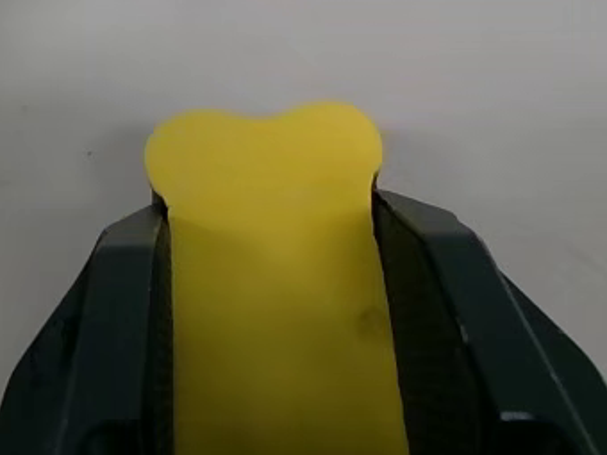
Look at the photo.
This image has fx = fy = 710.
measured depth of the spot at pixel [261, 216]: 9.5 cm.
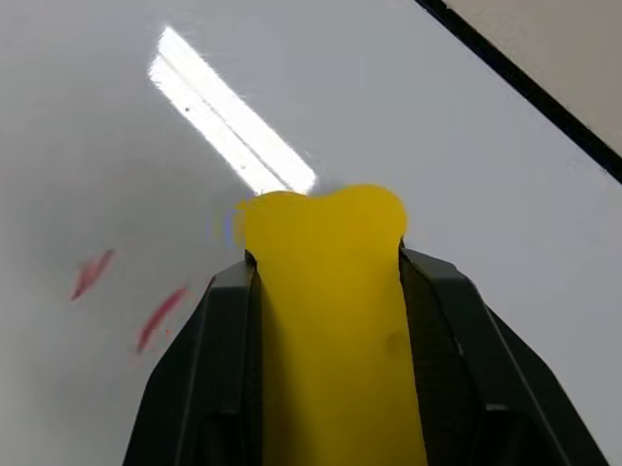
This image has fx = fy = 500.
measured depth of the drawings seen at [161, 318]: 11.7 cm.
